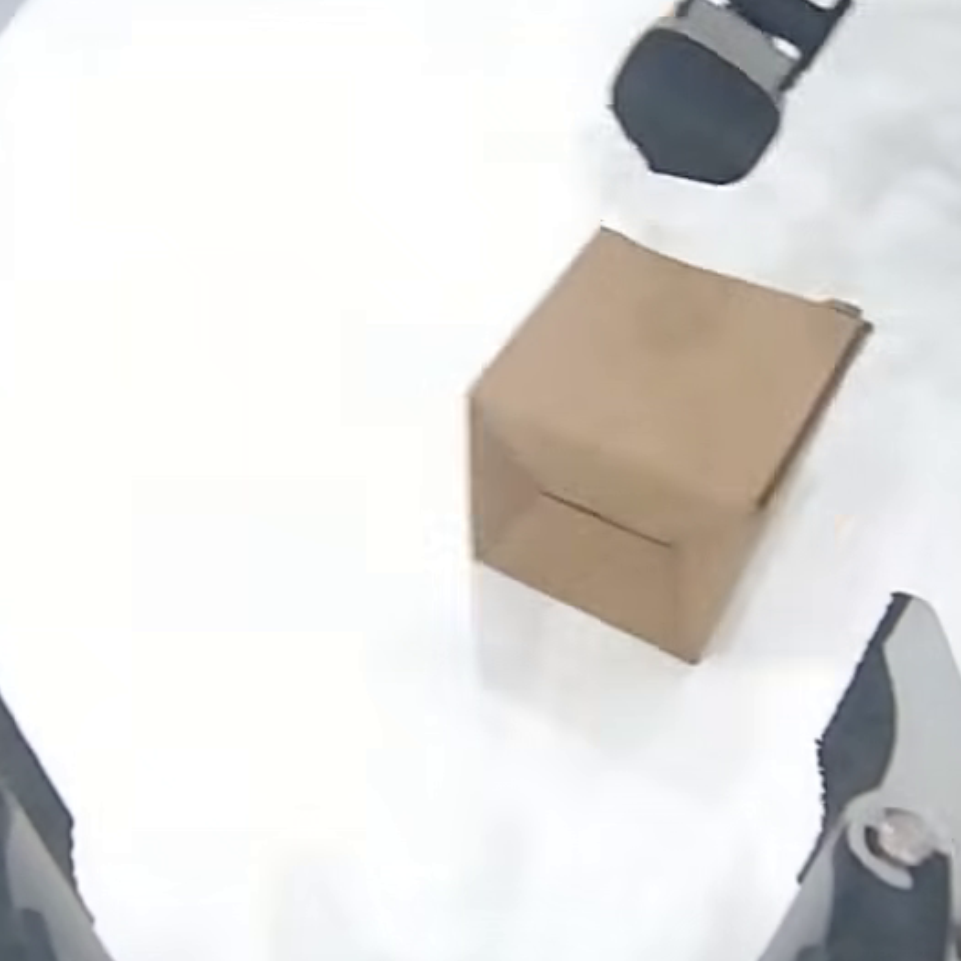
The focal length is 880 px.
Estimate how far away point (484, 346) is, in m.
0.352
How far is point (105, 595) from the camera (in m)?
0.296
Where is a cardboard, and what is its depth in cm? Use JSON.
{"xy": [650, 405], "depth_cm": 22.6}
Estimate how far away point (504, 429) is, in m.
0.236
